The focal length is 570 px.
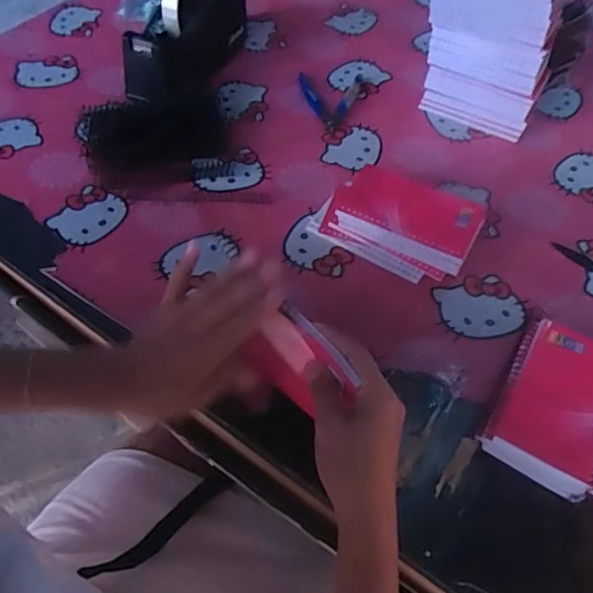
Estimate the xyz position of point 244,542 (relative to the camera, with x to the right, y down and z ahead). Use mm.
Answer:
(-55, 258, 605)

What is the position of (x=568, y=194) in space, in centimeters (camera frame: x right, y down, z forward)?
(31.3, -11.9, 66.2)

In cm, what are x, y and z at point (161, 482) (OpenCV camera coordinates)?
(-14.9, 20.5, 63.4)

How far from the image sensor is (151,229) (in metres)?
0.602

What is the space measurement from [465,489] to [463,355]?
0.403 ft

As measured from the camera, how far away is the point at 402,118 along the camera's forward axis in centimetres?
73.2

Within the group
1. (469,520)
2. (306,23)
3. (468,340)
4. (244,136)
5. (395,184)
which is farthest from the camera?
(306,23)

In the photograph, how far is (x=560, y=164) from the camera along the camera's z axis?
0.685 meters

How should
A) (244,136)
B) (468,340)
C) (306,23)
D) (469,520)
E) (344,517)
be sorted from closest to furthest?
1. (344,517)
2. (469,520)
3. (468,340)
4. (244,136)
5. (306,23)

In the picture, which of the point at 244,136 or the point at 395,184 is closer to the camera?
the point at 395,184

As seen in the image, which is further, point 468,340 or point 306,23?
point 306,23

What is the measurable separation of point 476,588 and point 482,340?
213mm

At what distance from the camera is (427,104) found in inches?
28.98

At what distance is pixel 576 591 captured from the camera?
422mm

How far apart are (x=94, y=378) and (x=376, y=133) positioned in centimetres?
45.8

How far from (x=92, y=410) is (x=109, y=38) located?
0.603 meters

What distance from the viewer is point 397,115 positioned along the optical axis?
0.736 metres

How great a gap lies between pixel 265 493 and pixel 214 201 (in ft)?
1.035

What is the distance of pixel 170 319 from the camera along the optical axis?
1.479 feet

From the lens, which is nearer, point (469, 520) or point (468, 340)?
point (469, 520)

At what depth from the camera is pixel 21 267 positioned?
0.568 meters

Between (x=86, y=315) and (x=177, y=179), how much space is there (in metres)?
0.192

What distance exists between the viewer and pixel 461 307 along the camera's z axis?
560 mm
